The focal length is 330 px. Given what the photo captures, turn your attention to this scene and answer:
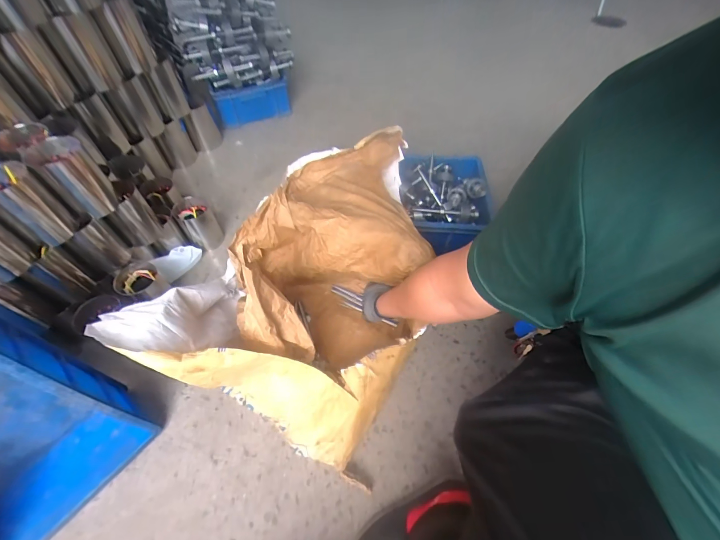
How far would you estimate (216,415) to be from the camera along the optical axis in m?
0.68

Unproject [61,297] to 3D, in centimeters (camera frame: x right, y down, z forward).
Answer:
(-60.9, 5.7, 66.5)

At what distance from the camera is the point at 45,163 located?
57.0 cm

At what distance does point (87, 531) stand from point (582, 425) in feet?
2.60

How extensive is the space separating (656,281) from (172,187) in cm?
100.5

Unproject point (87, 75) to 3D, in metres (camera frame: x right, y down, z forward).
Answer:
(-0.637, -0.455, 0.763)

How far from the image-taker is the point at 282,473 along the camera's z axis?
621mm

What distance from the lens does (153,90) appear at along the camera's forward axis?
0.89 m

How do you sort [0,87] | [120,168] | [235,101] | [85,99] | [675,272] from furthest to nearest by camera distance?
1. [235,101]
2. [120,168]
3. [85,99]
4. [0,87]
5. [675,272]

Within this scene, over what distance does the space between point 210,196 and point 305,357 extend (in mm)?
723

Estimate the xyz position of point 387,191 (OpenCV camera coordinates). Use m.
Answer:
(0.069, -0.194, 0.803)

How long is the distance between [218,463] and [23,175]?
608mm

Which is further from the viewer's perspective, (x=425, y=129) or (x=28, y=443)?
(x=425, y=129)

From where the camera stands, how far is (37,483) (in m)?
0.58

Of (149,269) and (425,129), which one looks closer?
(149,269)

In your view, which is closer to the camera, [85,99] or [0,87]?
[0,87]

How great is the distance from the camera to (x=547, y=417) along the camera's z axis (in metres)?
0.31

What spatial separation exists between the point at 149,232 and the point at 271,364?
18.41 inches

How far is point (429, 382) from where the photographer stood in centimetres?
72.6

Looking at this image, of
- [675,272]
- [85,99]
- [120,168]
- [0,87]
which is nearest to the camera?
[675,272]

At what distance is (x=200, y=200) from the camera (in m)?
0.87

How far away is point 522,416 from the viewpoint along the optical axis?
1.067 feet

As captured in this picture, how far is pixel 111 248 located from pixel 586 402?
0.88 meters
